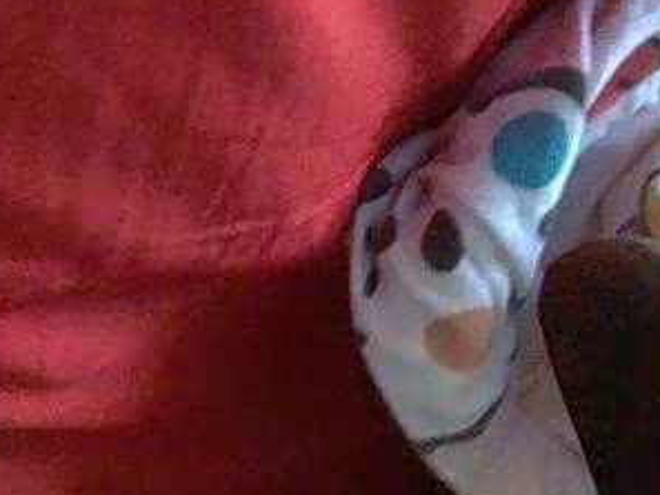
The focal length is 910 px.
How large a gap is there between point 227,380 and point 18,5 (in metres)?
0.152

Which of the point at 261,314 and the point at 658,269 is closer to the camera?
the point at 658,269

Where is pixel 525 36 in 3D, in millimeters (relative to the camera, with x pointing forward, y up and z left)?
(248, 57, -51)

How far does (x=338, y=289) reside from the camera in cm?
25.5

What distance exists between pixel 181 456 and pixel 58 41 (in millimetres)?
167

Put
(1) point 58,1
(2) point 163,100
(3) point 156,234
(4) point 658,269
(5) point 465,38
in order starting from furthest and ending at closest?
(5) point 465,38
(3) point 156,234
(2) point 163,100
(1) point 58,1
(4) point 658,269

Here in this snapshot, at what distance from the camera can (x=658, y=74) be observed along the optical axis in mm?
261

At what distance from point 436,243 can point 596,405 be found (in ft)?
0.444

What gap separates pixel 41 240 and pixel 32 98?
3.9cm

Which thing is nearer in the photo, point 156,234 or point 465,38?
point 156,234

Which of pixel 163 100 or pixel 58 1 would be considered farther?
pixel 163 100

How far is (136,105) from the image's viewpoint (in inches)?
5.71

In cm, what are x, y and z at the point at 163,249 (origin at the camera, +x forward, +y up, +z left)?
(18.8, 0.0, 3.6)

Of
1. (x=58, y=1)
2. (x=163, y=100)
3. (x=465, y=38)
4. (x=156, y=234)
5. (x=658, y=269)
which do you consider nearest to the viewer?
(x=658, y=269)

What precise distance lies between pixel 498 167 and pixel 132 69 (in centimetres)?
11.8

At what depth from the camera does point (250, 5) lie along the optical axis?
0.140 meters

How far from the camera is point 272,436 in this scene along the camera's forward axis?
28.6 centimetres

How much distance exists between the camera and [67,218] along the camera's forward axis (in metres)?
0.162

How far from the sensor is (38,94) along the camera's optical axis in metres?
0.132

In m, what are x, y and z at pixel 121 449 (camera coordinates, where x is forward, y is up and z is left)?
(0.245, -0.056, 0.059)

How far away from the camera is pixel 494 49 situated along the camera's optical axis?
249 millimetres

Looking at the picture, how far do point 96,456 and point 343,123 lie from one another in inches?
4.64

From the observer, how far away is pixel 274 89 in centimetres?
16.3
